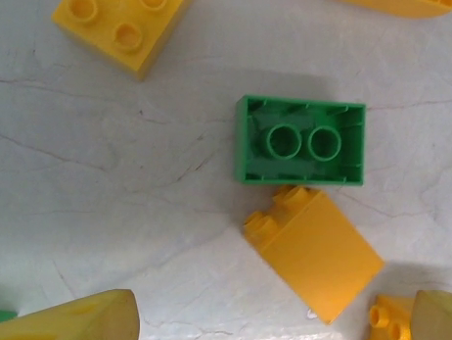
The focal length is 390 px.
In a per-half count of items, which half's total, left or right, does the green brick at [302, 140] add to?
right

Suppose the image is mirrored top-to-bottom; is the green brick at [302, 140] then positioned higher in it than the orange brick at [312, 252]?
no

